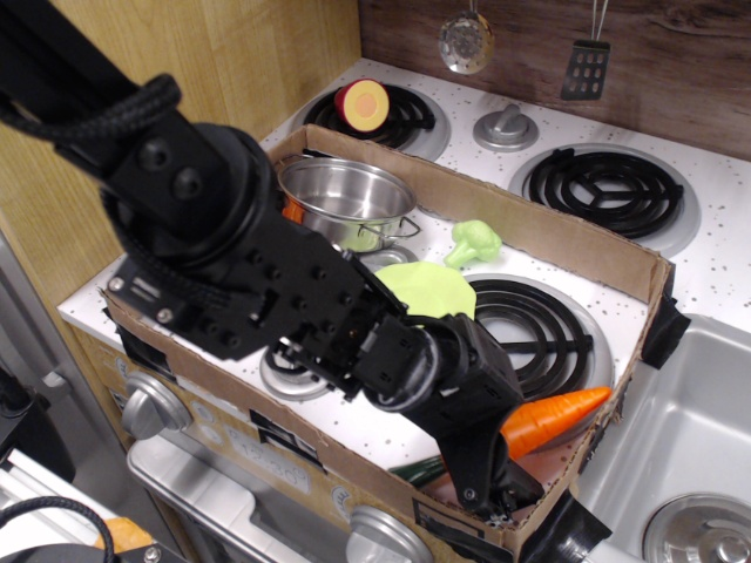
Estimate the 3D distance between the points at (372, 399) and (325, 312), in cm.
6.7
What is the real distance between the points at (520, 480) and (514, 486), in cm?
0.8
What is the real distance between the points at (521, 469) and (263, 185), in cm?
20.5
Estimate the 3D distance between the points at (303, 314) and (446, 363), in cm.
7.7
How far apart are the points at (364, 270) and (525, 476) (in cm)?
13.8
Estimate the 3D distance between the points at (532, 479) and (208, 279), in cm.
21.1
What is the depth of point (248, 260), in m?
0.208
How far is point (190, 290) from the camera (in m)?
0.199
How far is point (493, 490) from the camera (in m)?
0.317
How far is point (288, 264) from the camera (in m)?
0.224
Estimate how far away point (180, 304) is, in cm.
19.8
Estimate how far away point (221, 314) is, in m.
0.209
